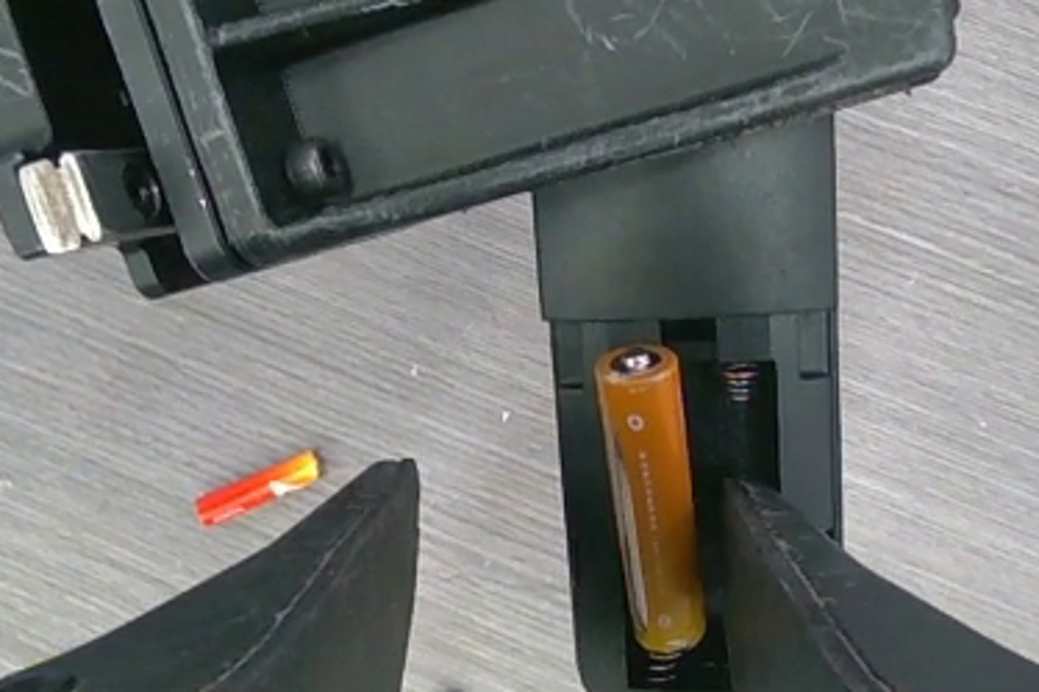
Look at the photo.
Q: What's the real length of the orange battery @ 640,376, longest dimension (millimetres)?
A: 42 millimetres
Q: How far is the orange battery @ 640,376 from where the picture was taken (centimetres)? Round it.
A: 13 centimetres
